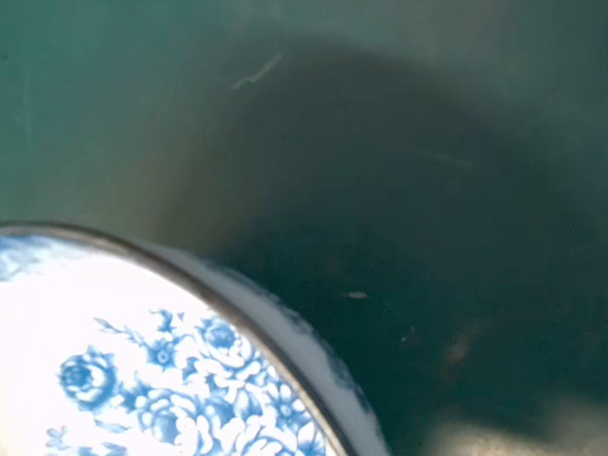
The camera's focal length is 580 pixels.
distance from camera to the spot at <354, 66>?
Around 5 in.
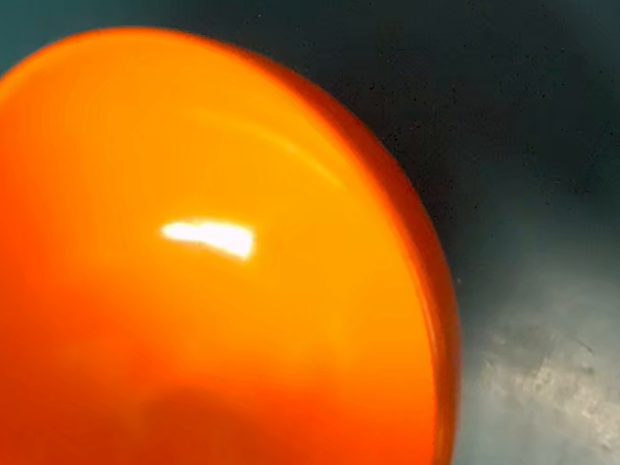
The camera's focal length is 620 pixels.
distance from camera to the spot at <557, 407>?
Around 6 in.
